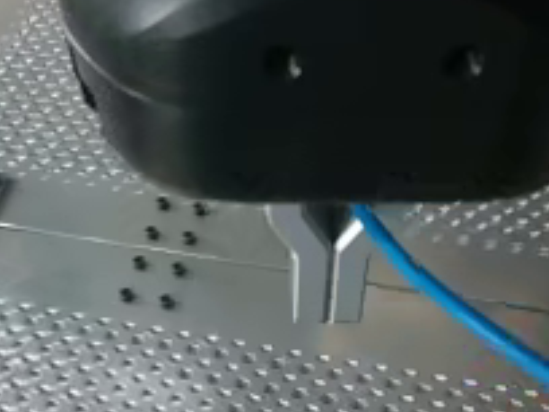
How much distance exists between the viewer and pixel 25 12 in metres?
0.818

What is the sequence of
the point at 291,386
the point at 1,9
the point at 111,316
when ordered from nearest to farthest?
1. the point at 291,386
2. the point at 111,316
3. the point at 1,9

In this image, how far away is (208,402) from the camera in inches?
21.17

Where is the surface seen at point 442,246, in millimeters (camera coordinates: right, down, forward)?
(128, 31, 623)

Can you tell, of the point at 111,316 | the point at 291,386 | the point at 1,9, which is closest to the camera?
the point at 291,386

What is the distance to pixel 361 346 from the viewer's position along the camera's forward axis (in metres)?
0.565

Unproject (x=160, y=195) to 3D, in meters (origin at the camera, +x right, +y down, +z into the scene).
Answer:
(-0.092, -0.009, 0.660)

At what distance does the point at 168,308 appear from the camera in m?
0.586

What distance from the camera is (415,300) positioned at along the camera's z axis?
59.1 cm

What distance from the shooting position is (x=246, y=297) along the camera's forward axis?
59.2cm

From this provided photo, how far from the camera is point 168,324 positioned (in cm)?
57.7

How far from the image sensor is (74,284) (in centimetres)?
60.1

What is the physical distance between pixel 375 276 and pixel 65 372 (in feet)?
0.763

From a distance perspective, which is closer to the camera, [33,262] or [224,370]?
[224,370]

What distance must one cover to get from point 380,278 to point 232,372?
0.134 m

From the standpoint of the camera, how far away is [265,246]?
62.4 centimetres

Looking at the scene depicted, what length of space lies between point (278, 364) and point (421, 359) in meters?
0.098

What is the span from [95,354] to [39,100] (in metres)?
0.275

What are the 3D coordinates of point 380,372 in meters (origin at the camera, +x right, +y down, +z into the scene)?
(0.073, 0.114, 0.551)

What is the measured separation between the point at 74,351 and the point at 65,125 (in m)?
0.231

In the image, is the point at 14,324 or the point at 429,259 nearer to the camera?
the point at 14,324

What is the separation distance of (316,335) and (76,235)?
204 millimetres

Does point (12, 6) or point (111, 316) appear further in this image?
point (12, 6)
